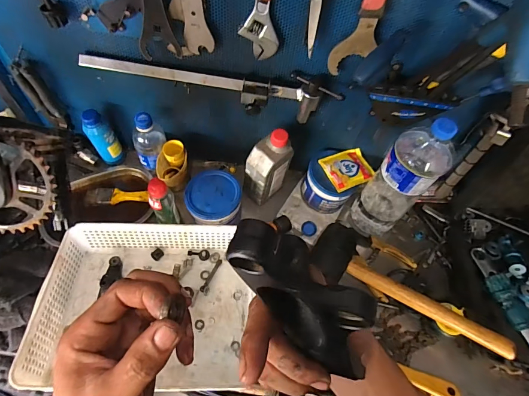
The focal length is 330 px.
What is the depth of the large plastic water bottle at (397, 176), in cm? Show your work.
Endpoints: (455, 122), (352, 226)
Actual size ≈ 26.3 cm
Size in pixels = √((455 - 352)² + (226 - 122)²) = 146 px
Distance from the camera = focal length × actual size / size in pixels = 330 × 26.3 / 146 = 59.4 cm
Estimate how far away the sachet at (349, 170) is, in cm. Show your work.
Endpoints: (326, 177), (366, 161)
Actual size ≈ 8.7 cm
Size in pixels = √((366 - 326)² + (177 - 161)²) = 43 px
Distance from the camera = focal length × actual size / size in pixels = 330 × 8.7 / 43 = 66.8 cm
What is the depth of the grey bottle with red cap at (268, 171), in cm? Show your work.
Endpoints: (282, 128), (255, 202)
Actual size ≈ 15.5 cm
Size in pixels = √((282 - 255)² + (202 - 128)²) = 79 px
Distance from the camera = focal length × actual size / size in pixels = 330 × 15.5 / 79 = 64.7 cm
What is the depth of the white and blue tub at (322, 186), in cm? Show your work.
Endpoints: (328, 148), (328, 213)
Actual size ≈ 13.6 cm
Size in pixels = 213 - 148 = 65 px
Distance from the camera = focal length × actual size / size in pixels = 330 × 13.6 / 65 = 69.0 cm
